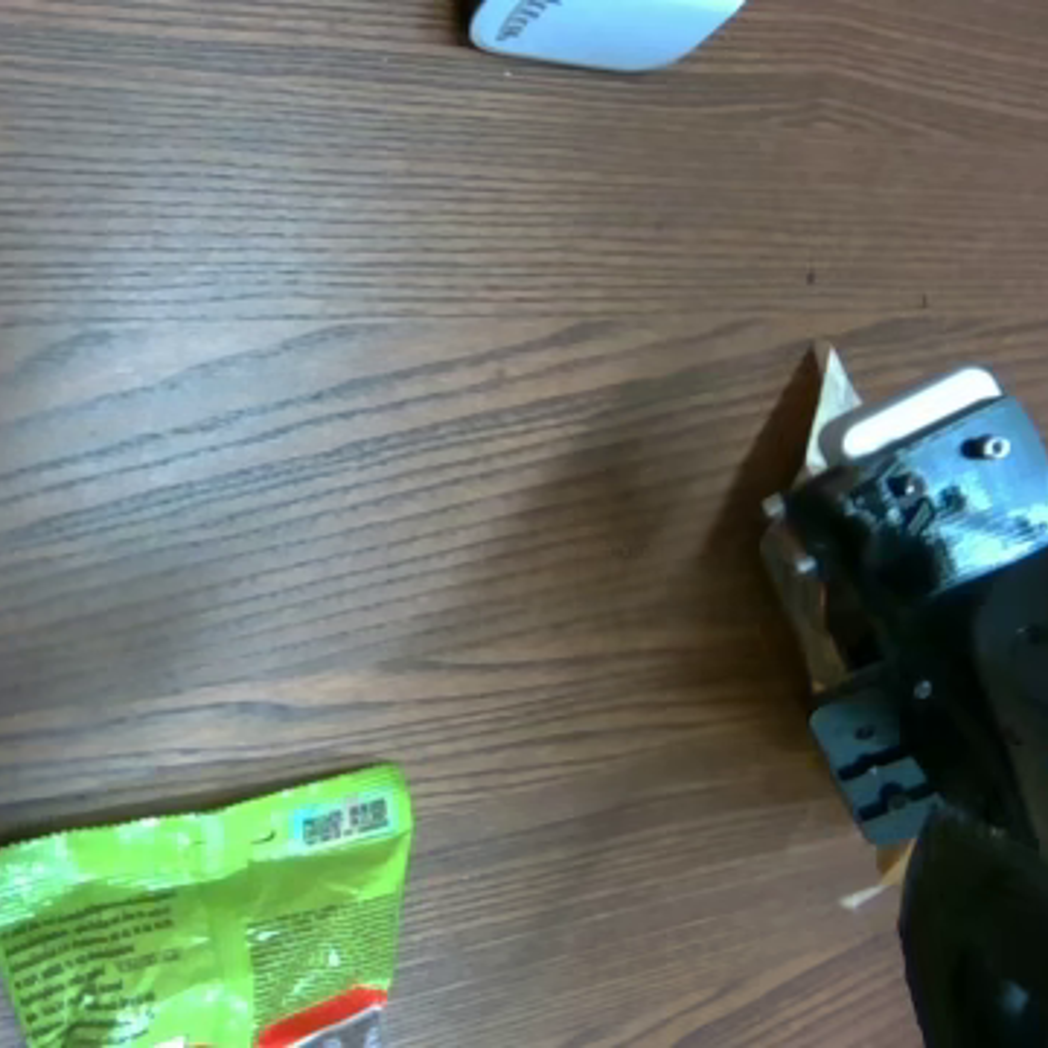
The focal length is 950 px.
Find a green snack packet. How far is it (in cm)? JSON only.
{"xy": [190, 930], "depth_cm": 30.1}
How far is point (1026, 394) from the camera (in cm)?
45.1
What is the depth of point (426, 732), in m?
0.347
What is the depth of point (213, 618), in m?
0.316
